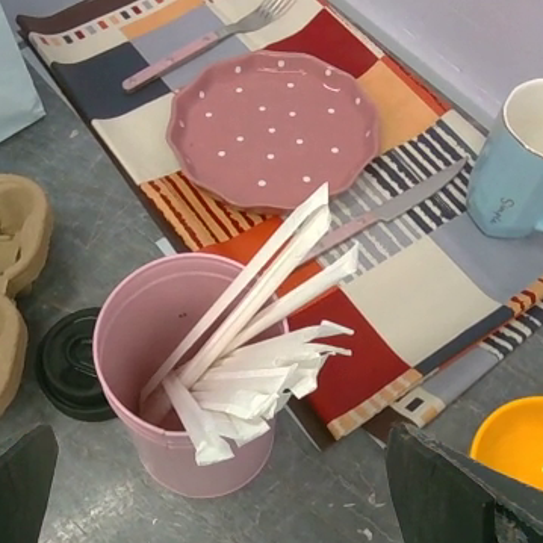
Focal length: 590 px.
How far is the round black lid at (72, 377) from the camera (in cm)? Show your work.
Real size ≈ 8.1 cm
Edges: (64, 318), (79, 419)
Size in pixels = sqrt((79 - 64)^2 + (419 - 318)^2) = 102 px
Depth = focal length * real size / size in pixels = 590 * 8.1 / 102 = 46.9 cm
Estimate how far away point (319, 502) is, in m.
0.427
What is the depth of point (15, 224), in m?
0.498
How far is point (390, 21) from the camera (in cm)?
63.7
